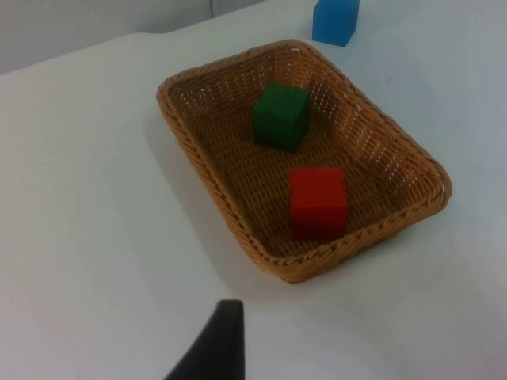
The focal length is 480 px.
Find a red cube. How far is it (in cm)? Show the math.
Location: (319, 207)
Opposite edges: (318, 168), (318, 240)
Apparent span = 240 - 168 = 72 px
Real span ≈ 6.7 cm
Depth = focal length × real span / apparent span = 480 × 6.7 / 72 = 44.7 cm
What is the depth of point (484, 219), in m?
0.480
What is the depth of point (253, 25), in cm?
72.5
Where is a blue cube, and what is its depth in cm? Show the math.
Location: (335, 16)
Opposite edges: (312, 21), (356, 23)
Apparent span = √((356 - 312)² + (23 - 21)²) = 44 px
Real span ≈ 6.1 cm
Depth = focal length × real span / apparent span = 480 × 6.1 / 44 = 66.5 cm
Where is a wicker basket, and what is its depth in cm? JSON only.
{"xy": [398, 186], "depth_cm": 47.6}
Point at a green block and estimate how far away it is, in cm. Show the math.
Location: (282, 107)
Opposite edges: (273, 146), (288, 85)
Apparent span = √((288 - 273)² + (146 - 85)²) = 63 px
Real span ≈ 6.7 cm
Depth = focal length × real span / apparent span = 480 × 6.7 / 63 = 51.0 cm
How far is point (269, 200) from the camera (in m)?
0.496
